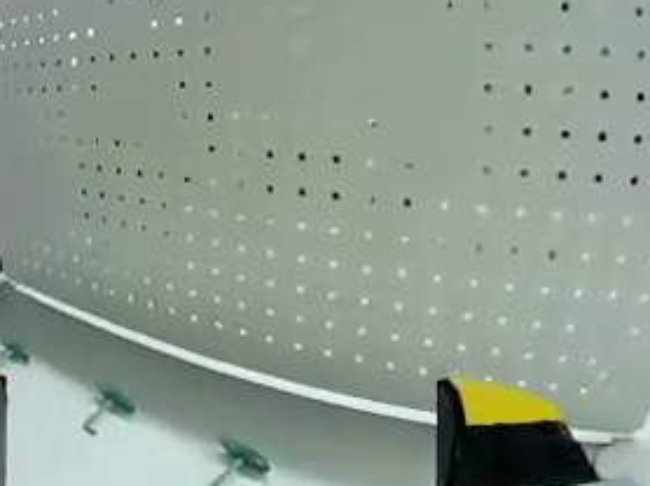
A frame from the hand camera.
### Need the farther of the point at (288, 143) and the point at (499, 155) from the camera.
The point at (288, 143)

### For this image, determine the depth of the point at (459, 157). Use inches.
12.3 inches

### The point at (225, 400) — depth? Use inches.
15.9 inches

### how far apart the point at (452, 59) and the point at (499, 155)
Use inches.
2.6 inches

